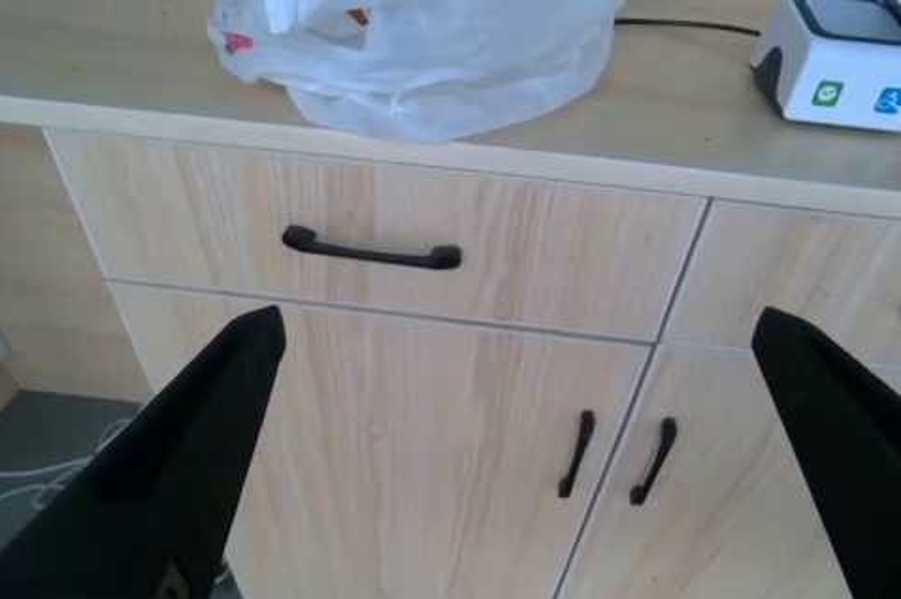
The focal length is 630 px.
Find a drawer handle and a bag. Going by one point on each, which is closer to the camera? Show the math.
Drawer handle: pixel (300, 238), depth ≈ 45.1 cm
Bag: pixel (400, 68), depth ≈ 36.4 cm
Compare the depths: 36.4 < 45.1
Closer: bag
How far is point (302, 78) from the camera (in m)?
0.385
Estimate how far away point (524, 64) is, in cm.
40.5
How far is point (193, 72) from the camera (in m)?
0.451
